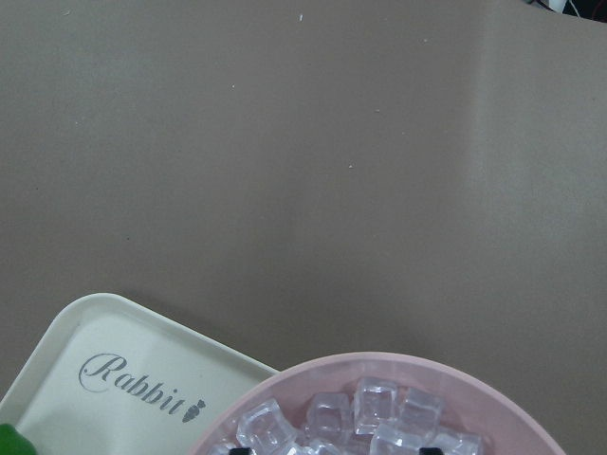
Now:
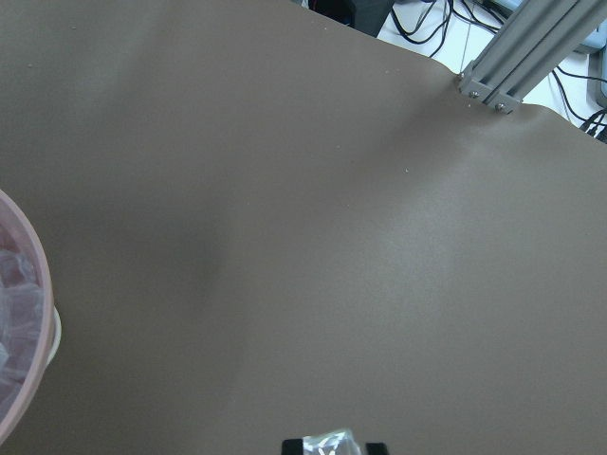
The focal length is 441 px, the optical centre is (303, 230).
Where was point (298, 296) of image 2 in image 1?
out of view
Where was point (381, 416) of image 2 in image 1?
out of view
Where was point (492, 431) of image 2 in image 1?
out of view
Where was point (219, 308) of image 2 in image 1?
out of view
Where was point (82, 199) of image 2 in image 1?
[452, 324]
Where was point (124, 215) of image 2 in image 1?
[502, 339]
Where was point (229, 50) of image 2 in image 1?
[550, 105]
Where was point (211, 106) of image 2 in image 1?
[553, 182]
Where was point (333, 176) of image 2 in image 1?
out of view
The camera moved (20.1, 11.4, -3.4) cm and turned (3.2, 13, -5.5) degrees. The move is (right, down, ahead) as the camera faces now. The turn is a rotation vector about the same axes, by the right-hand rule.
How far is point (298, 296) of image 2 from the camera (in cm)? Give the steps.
In image 1: out of view, so can't triangulate
Depth ~ 36.2 cm
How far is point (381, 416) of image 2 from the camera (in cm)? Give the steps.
In image 1: out of view, so can't triangulate
Depth ~ 34.1 cm
